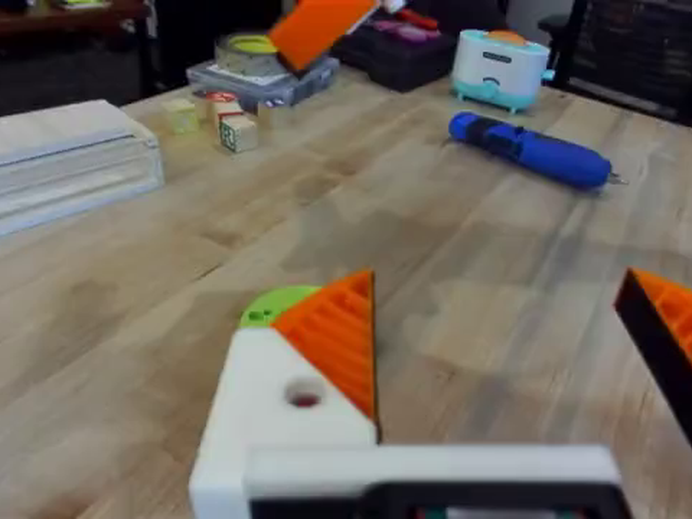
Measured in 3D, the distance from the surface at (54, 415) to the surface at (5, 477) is 0.040 meters.
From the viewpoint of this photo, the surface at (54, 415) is 0.319 meters away.
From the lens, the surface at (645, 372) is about 0.383 meters away.
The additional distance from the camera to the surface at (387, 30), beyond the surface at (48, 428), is 0.517 meters.
